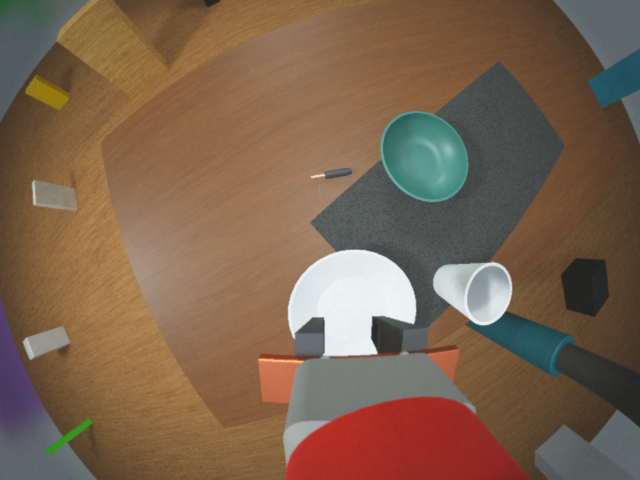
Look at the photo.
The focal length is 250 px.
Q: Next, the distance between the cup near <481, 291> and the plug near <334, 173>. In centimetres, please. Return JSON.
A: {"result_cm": 24.0}
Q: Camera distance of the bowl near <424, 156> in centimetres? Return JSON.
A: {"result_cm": 31.5}
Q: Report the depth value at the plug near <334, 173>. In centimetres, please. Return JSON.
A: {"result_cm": 31.1}
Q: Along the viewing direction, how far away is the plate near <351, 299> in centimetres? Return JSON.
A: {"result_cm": 31.5}
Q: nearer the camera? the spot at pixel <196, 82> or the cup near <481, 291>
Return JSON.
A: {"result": "cup near <481, 291>"}
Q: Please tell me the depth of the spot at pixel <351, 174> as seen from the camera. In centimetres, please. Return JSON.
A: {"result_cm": 32.1}
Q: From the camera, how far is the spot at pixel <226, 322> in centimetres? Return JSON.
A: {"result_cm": 32.2}
